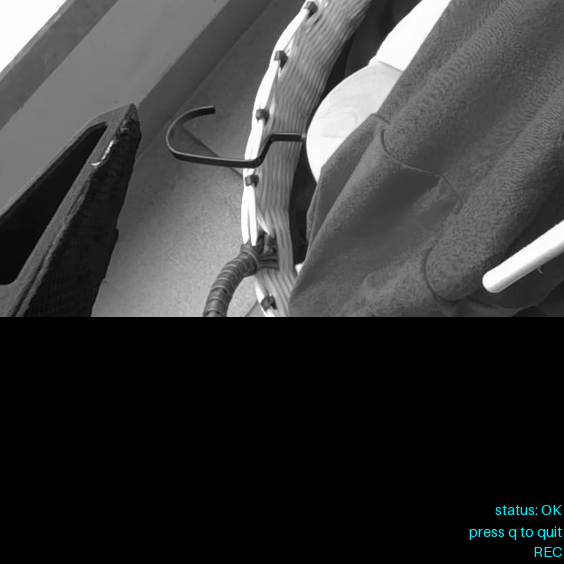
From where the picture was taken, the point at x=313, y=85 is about 16.5 in away.
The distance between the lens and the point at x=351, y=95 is 14.3 in.
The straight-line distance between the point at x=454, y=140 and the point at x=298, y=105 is 7.9 in.
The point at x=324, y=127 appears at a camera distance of 14.5 in.
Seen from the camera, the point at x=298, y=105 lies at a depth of 16.1 in.
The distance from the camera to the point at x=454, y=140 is 8.6 in.
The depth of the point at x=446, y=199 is 9.3 in.
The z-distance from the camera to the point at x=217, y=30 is 27.2 in.
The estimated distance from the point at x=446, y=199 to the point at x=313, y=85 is 7.9 in.
